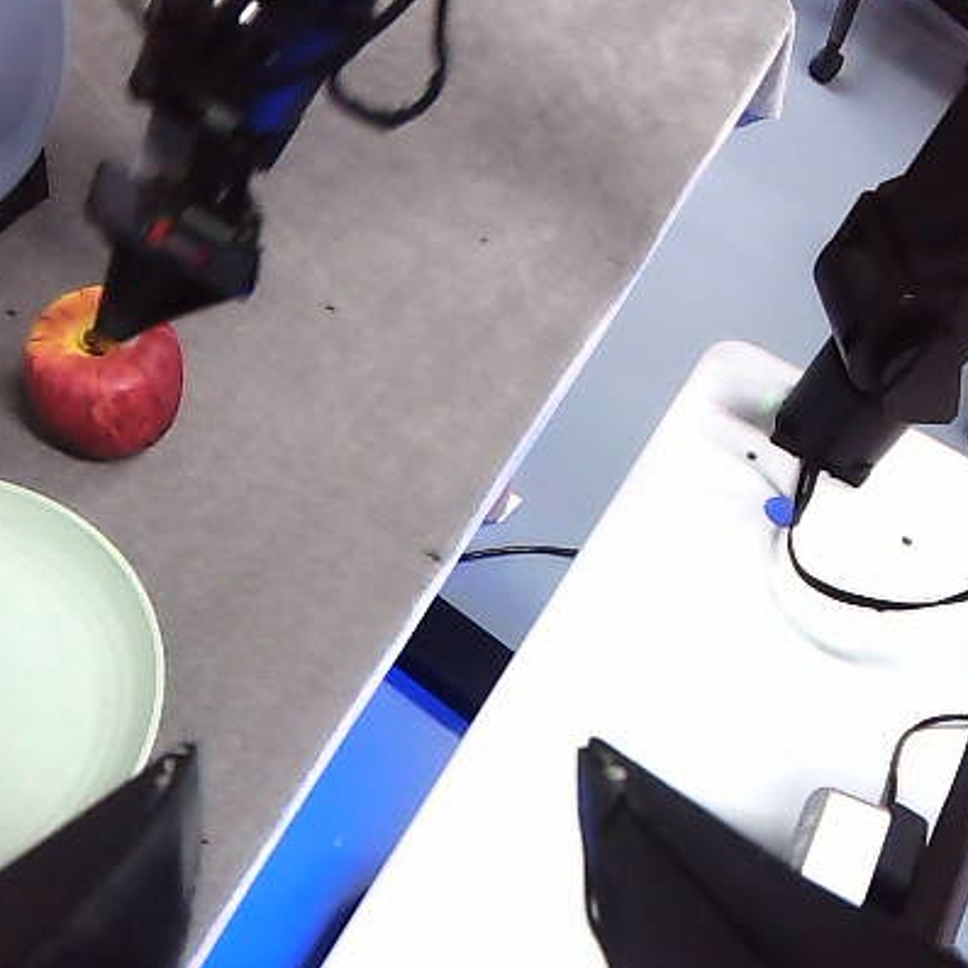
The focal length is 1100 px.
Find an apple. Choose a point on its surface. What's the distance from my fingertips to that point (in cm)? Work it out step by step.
Where the fingertips would meet: pixel (400, 820), depth: about 12.3 cm
Apple: pixel (106, 401), depth: about 48.8 cm
Ahead = object depth - fingertip depth = 48.8 - 12.3 = 36.5 cm
Right of the fingertips: about -12.7 cm
Down from the fingertips: about -9.7 cm
Straight-line distance = sqrt(ahead^2 + right^2 + down^2) = sqrt(36.5^2 + (-12.7)^2 + (-9.7)^2) = 39.8 cm
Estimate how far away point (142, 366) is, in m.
0.489
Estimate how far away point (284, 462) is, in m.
0.545
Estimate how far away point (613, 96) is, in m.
0.731
